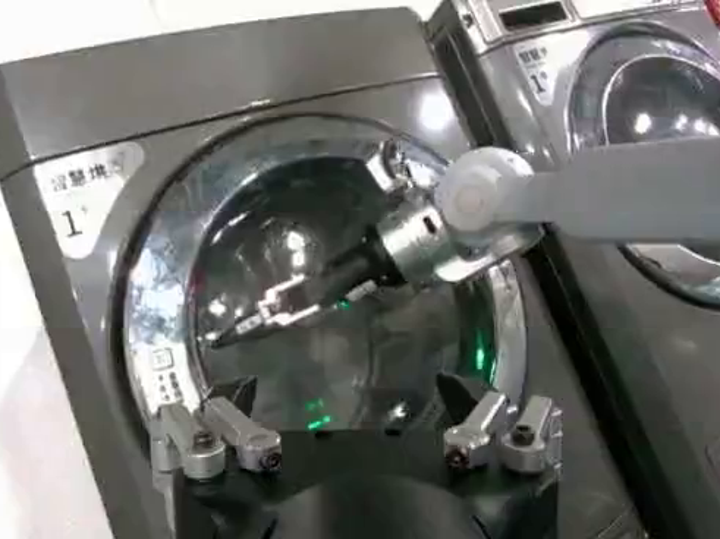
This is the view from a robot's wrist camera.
**Question:** Distance of pixel (35, 262) from camera < 100 cm?
**Answer:** yes

**Question:** Pixel (596, 98) is further than pixel (119, 56) by how much (cm)? Just the number.
**Answer:** 30.4

**Question:** Work out how far pixel (35, 262) is from pixel (228, 84). In cm, please. Just the number.
**Answer:** 34.0

**Question:** Tell me which of pixel (69, 305) and pixel (513, 148) is more distant from the lens.
**Answer:** pixel (513, 148)

